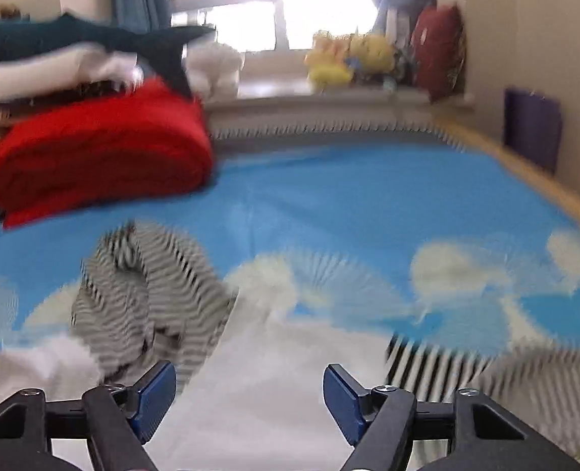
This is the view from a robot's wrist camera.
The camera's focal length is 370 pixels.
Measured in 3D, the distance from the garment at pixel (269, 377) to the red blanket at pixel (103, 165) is 64.4 centimetres.
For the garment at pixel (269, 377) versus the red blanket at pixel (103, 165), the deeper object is the red blanket.
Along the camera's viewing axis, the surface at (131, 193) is 85.4 centimetres out.
